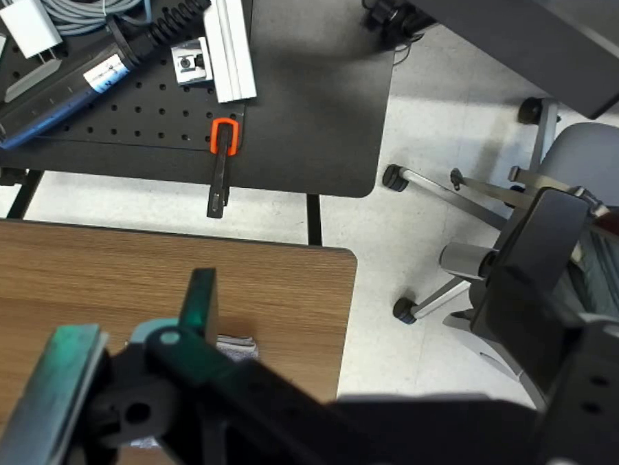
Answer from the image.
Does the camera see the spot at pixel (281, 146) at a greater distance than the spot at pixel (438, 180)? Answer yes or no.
no
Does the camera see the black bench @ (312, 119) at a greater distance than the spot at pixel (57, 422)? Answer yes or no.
yes
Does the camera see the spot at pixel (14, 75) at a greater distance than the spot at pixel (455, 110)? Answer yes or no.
no
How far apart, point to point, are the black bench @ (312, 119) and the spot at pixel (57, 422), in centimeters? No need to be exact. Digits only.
57
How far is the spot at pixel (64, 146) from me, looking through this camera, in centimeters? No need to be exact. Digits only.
61
